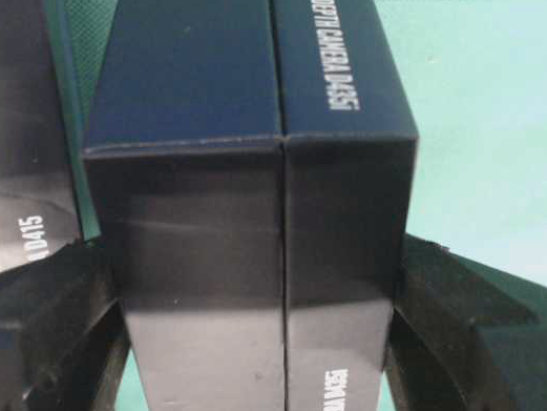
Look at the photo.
| further back: the spot at pixel [520, 260] or the spot at pixel [283, 259] | The spot at pixel [520, 260] |
| depth at the spot at pixel [218, 362] | 13.6 centimeters |
| range to the spot at pixel [499, 357] | 8.9 centimeters |
| camera-to-spot at pixel [311, 306] distance | 12.7 centimeters |
| the spot at pixel [445, 403] range from camera | 12.5 centimeters |
